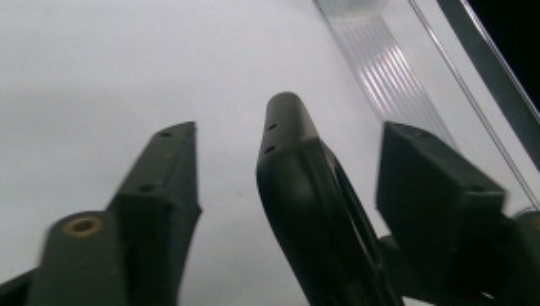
From the camera, how far is the point at (x=409, y=208), in cm? Just the number. -> 9.5
Checking: how far is the point at (x=192, y=35) from my camera right now, in cm? Just the number. -> 27.1
Estimate the distance between the camera and the point at (x=42, y=40). Answer in cm. Just the number. -> 20.8
